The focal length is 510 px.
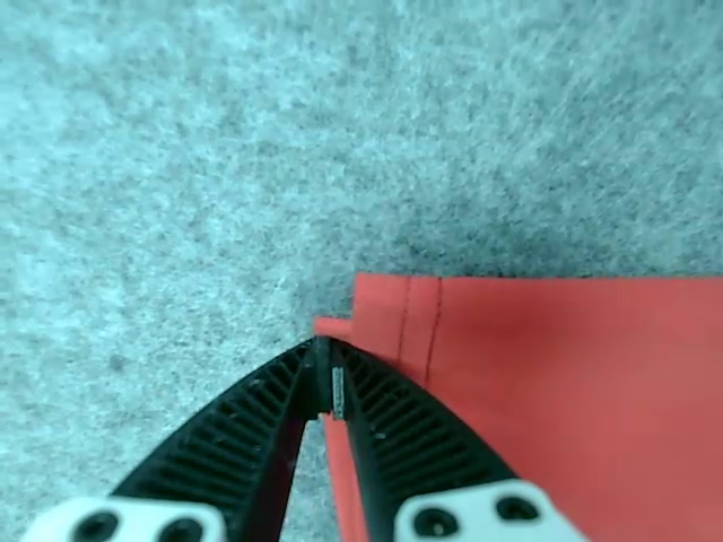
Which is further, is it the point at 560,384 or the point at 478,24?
the point at 560,384

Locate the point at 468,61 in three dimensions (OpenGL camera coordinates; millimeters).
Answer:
(22, 37, -93)

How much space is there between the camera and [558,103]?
0.10m

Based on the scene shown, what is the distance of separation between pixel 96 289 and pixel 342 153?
0.195ft

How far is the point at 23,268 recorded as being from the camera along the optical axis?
0.11m

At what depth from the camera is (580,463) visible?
5.10 inches

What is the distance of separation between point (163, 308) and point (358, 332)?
0.141 ft

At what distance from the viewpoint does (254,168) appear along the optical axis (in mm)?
100

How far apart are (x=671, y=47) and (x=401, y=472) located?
0.290 ft

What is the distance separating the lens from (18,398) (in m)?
0.12

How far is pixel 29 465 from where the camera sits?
0.417 feet

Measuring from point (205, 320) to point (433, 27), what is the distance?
2.92 inches

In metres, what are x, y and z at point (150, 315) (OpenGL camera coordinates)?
(-0.043, -0.011, -0.112)

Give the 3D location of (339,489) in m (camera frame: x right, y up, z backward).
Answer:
(-0.002, -0.057, -0.130)

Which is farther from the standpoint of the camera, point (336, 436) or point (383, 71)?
point (336, 436)

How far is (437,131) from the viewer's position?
9.8 centimetres

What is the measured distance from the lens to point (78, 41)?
0.09 m

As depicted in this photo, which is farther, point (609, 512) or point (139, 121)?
point (609, 512)

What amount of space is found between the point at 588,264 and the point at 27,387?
12.7cm

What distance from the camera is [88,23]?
0.292ft

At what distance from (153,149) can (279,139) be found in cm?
2.4
